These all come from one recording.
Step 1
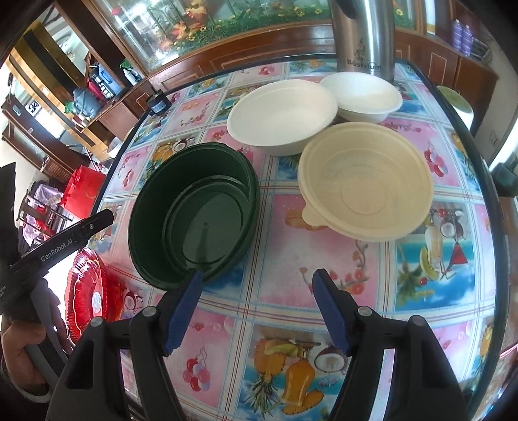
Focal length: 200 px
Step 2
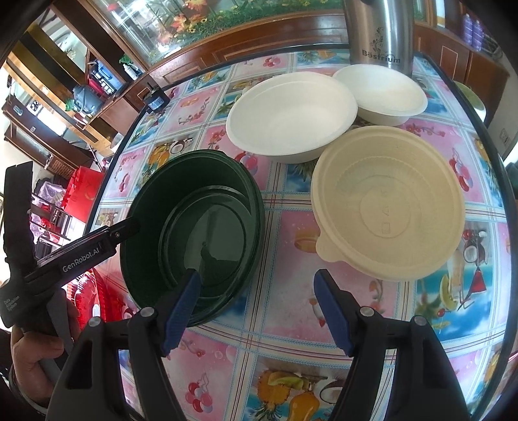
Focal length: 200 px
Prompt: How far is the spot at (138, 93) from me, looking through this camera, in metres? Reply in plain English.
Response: Depth: 1.028 meters.

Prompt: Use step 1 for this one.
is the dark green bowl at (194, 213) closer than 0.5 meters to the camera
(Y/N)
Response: Y

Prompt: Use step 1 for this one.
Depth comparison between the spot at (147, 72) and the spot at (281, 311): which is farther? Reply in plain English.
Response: The spot at (147, 72) is the farther one.

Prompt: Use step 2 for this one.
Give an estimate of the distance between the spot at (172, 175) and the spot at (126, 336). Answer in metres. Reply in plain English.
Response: They're about 0.190 meters apart.

